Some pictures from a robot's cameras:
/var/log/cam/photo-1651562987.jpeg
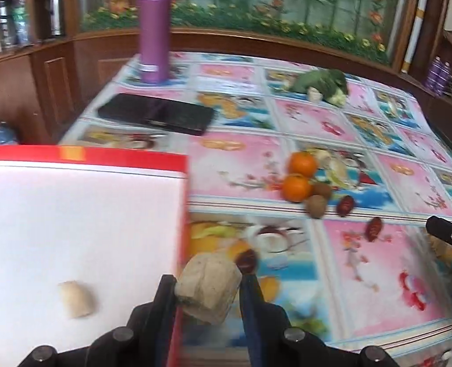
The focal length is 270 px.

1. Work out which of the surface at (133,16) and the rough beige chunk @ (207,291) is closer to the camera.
The rough beige chunk @ (207,291).
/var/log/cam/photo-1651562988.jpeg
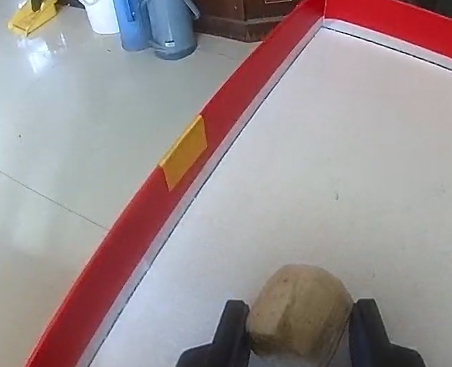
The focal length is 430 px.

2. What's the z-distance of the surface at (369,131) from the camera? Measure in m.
0.175 m.
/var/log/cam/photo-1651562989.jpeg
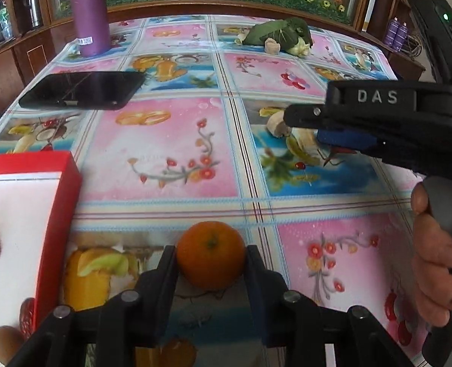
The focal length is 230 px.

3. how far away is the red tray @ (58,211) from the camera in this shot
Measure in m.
0.112 m.
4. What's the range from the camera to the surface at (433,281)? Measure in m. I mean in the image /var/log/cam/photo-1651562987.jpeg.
0.216 m.
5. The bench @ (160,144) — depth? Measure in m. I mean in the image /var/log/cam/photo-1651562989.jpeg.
0.188 m.
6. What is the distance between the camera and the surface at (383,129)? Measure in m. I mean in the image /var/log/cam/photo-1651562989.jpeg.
0.088 m.
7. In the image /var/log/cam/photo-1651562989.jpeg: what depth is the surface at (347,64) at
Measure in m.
0.407 m.
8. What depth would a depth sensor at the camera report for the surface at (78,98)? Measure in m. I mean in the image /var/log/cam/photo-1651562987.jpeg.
1.348 m.
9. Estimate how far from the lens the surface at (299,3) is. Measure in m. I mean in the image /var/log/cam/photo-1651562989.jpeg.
0.966 m.
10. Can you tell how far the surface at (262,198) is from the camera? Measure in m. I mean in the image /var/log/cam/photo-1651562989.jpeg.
0.163 m.
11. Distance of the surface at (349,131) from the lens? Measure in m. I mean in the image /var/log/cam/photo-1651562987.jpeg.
0.439 m.
